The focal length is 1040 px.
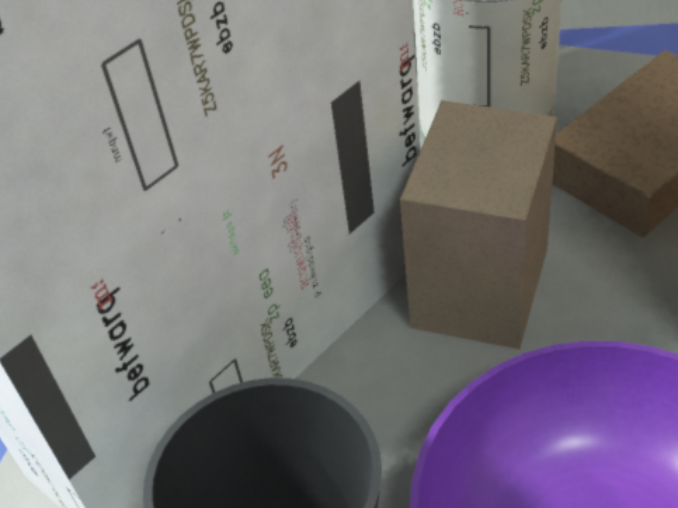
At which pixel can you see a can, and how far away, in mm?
(487,14), 485 mm

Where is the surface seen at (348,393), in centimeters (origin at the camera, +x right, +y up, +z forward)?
(0.4, -6.3, 46.7)

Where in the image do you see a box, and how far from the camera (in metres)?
(477, 222), 0.421 metres

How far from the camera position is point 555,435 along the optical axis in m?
0.428

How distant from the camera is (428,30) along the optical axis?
0.511m

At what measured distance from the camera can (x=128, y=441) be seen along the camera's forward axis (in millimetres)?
401

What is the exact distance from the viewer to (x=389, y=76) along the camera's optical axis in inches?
16.64

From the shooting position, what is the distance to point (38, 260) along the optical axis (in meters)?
0.325

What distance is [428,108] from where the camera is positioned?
55.0 cm

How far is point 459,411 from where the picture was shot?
410 millimetres

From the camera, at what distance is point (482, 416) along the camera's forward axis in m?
0.419

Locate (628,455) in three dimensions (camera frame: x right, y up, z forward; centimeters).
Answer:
(12.0, -8.4, 42.3)

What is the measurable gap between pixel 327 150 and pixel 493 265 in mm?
86
